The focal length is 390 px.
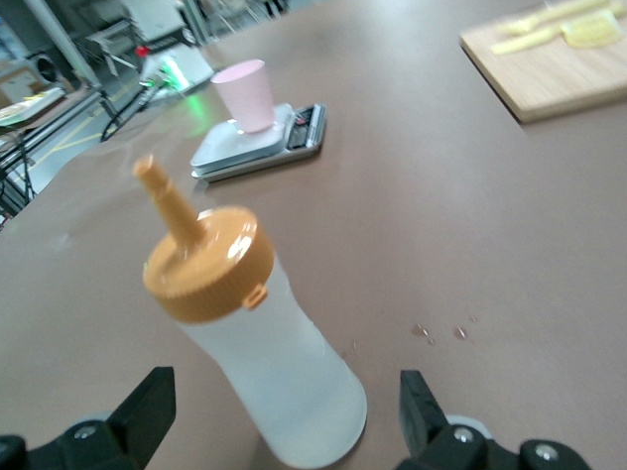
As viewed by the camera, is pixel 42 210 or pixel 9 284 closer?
pixel 9 284

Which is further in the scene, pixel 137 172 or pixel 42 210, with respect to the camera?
pixel 42 210

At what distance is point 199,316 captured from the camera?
14.5cm

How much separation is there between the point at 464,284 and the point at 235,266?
212mm

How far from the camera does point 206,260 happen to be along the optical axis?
0.14 m

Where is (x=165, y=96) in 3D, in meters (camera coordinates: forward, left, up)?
(1.107, 0.428, 0.400)

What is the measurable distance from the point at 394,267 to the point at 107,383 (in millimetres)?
274

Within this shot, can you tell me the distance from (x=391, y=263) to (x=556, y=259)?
0.408 feet

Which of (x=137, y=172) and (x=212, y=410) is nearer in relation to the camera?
(x=137, y=172)

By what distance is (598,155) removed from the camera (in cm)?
35.1

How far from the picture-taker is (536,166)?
36.8cm

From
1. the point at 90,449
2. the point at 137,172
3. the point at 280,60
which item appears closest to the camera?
the point at 90,449

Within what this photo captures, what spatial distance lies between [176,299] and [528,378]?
8.19 inches

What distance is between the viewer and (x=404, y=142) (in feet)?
1.59

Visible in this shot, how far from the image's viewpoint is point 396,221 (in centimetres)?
37.5

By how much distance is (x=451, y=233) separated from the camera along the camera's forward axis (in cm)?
33.8

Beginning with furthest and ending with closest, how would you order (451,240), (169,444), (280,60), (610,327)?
1. (280,60)
2. (451,240)
3. (169,444)
4. (610,327)

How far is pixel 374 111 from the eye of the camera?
0.58m

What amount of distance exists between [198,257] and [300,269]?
0.23m

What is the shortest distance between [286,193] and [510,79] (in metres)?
0.32

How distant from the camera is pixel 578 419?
0.665 feet

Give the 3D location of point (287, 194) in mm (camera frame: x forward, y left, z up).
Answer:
(482, 33, 50)

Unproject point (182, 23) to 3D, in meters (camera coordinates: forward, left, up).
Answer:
(1.044, 0.359, 0.578)
